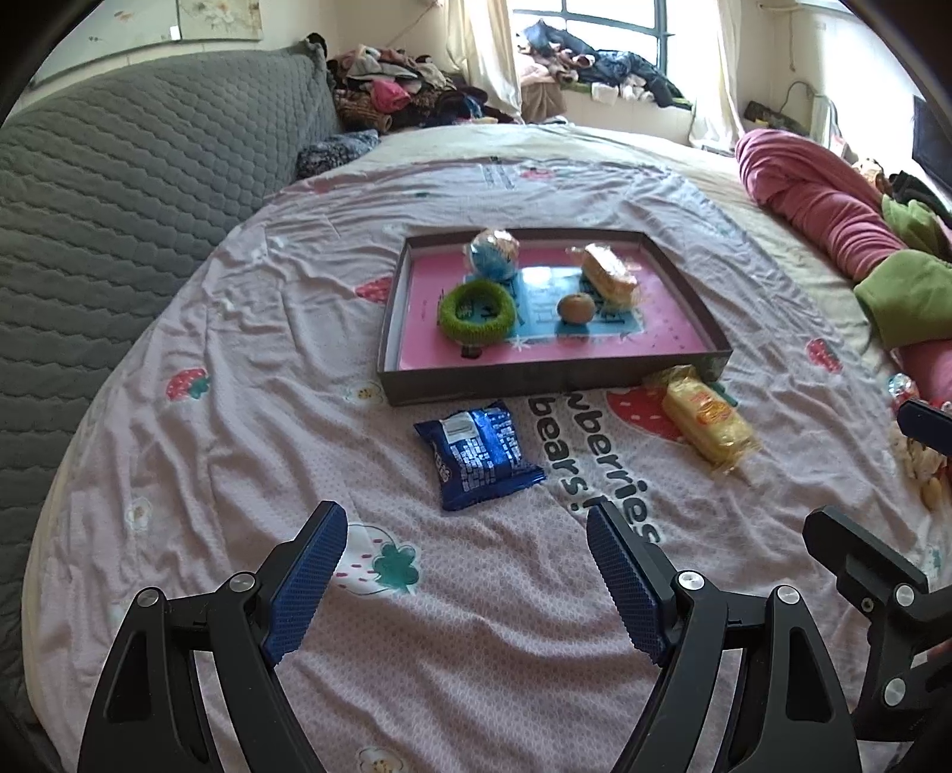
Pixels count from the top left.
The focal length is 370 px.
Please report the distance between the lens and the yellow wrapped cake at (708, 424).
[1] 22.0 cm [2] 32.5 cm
[1]
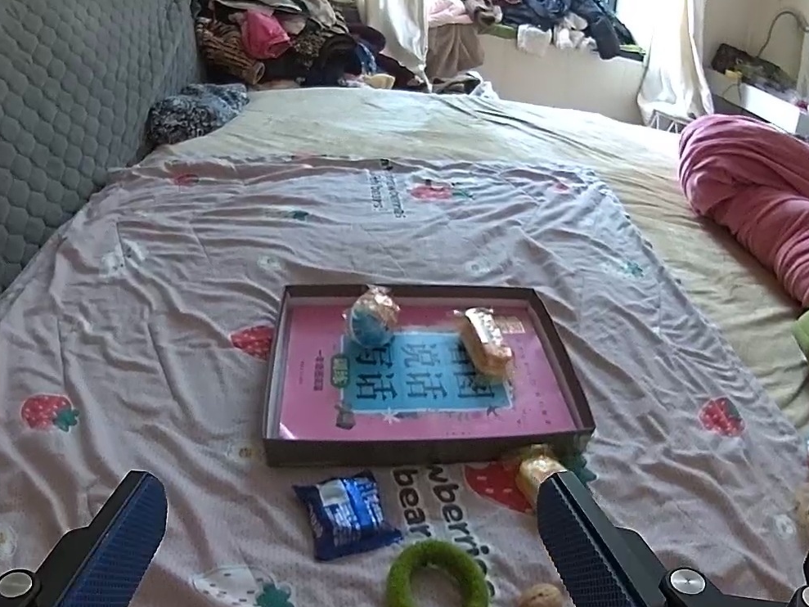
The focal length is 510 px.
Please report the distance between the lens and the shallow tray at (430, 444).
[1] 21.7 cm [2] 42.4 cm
[2]
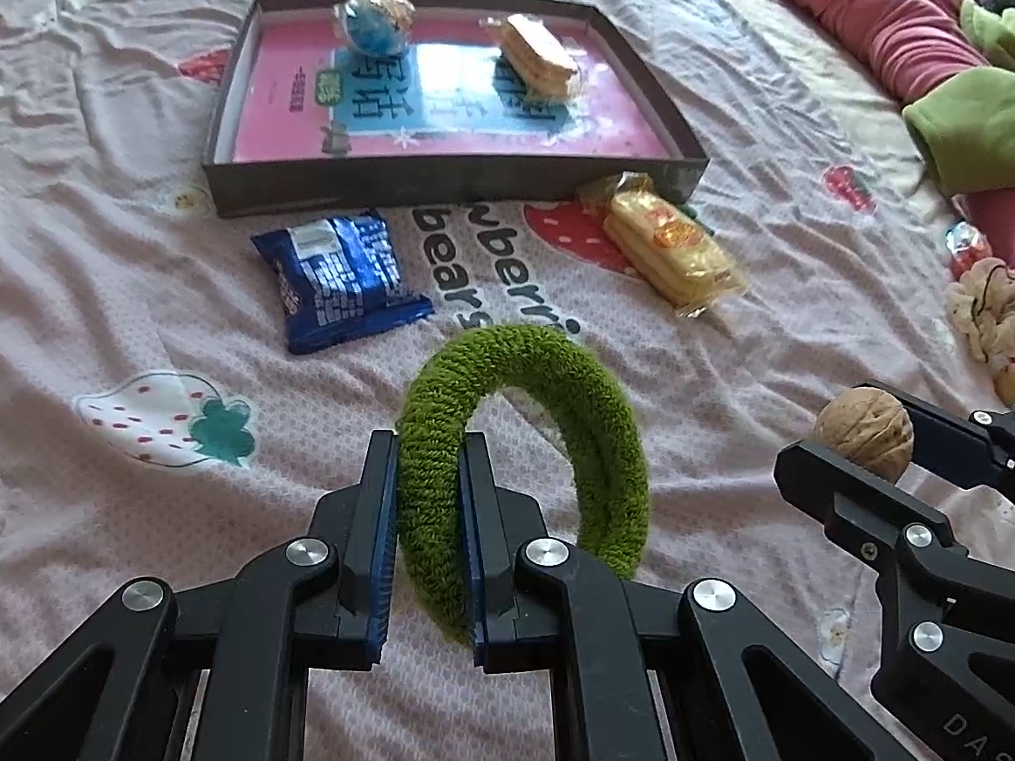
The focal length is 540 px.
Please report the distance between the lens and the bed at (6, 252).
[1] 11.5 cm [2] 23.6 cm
[2]
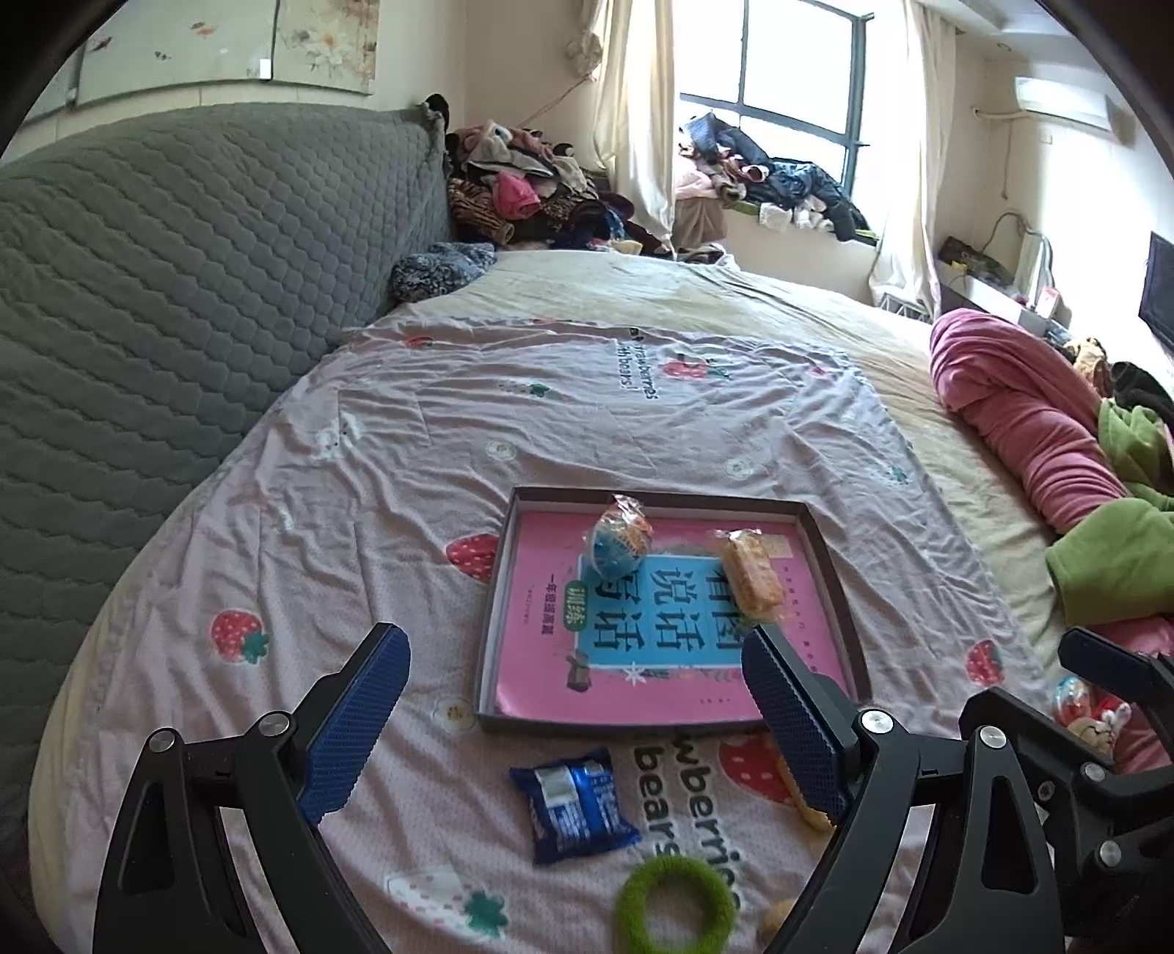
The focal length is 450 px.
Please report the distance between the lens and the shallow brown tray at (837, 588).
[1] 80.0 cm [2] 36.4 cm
[2]
